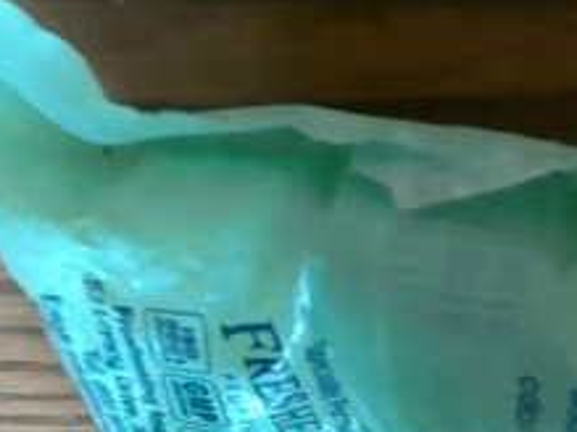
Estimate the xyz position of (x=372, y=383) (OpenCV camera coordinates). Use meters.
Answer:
(0.007, 0.013, 0.066)

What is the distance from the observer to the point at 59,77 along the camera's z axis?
0.076 metres

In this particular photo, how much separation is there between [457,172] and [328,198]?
10 millimetres

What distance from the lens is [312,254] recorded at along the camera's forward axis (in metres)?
0.066

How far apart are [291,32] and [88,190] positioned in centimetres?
2.1

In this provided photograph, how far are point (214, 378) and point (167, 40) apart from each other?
0.029m

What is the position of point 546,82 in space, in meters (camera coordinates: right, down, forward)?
(0.021, -0.011, 0.069)

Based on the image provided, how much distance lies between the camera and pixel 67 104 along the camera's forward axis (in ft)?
0.247

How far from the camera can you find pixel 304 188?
0.068 metres

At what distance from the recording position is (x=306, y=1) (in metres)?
0.072

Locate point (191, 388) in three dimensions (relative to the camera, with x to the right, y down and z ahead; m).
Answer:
(-0.008, 0.014, 0.073)

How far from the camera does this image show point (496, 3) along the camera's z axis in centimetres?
6.7

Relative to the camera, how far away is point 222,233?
2.69 inches

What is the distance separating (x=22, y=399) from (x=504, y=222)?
0.248 ft

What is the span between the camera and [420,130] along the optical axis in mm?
70

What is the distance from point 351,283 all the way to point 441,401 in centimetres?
1.1

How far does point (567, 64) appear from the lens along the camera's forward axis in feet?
0.222
